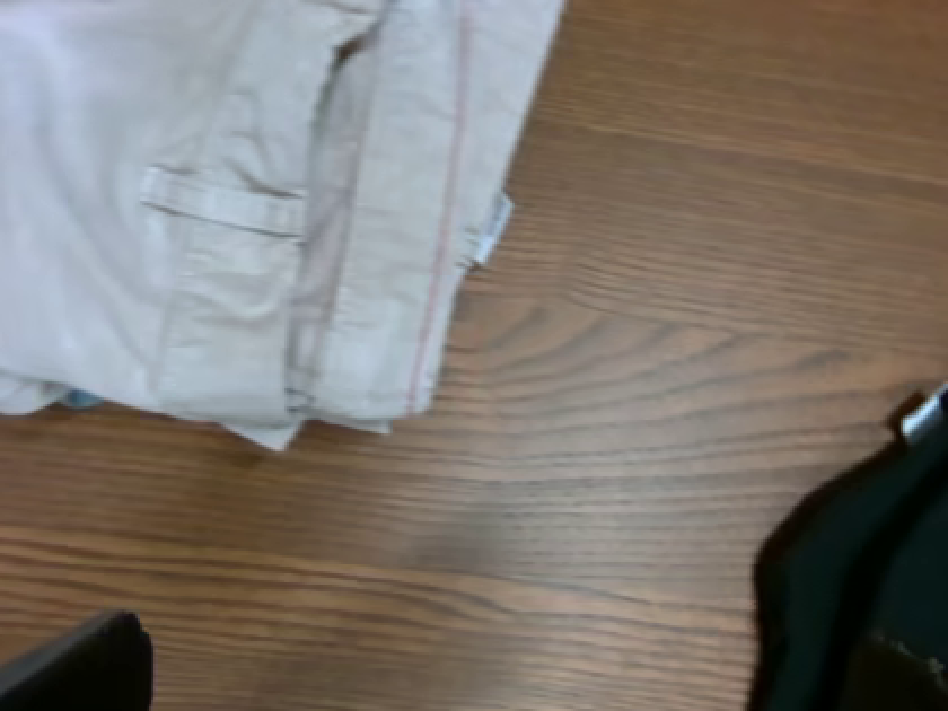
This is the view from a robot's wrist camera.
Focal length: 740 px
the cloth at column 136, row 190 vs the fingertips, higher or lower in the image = higher
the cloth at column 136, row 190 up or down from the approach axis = up
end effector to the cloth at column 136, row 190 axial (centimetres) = 17.9
